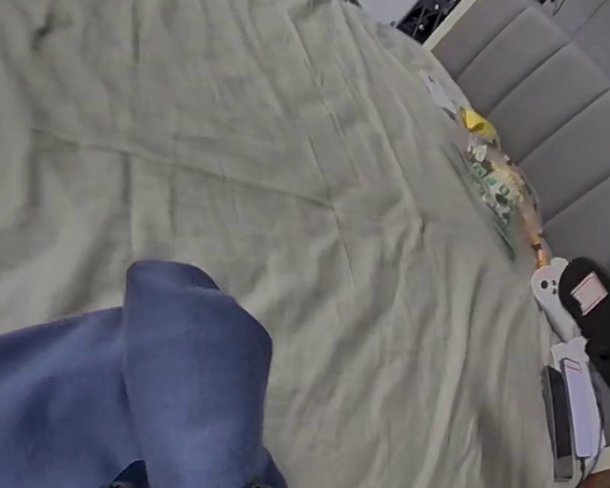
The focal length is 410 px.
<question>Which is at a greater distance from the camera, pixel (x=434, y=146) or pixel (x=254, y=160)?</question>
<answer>Pixel (x=434, y=146) is further away.</answer>
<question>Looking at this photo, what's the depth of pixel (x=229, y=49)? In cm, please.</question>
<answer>It's about 47.7 cm away.</answer>
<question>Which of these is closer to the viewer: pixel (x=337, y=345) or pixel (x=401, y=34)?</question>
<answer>Pretty sure it's pixel (x=337, y=345).</answer>
